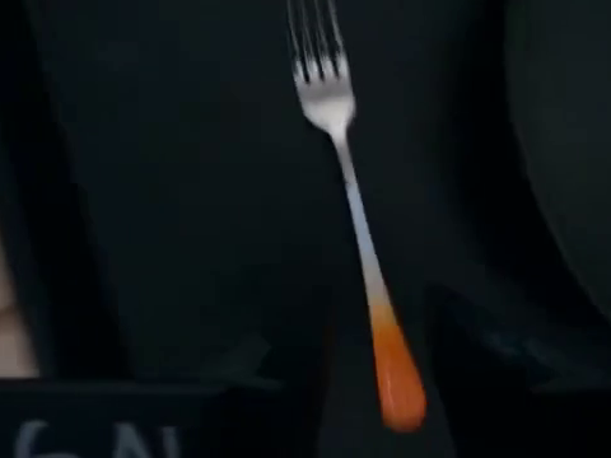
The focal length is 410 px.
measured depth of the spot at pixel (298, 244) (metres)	0.168
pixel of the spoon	not visible
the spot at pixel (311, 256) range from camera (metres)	0.168
